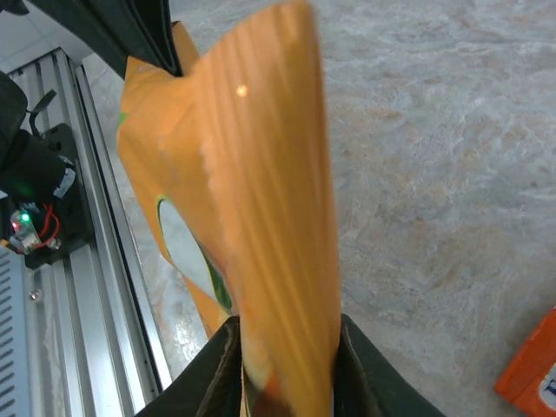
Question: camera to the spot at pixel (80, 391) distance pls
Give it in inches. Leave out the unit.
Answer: 10.4

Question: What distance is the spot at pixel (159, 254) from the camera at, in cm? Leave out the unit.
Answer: 31.1

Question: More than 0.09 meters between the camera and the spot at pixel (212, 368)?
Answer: no

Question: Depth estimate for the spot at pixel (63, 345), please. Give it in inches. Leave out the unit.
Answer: 11.3

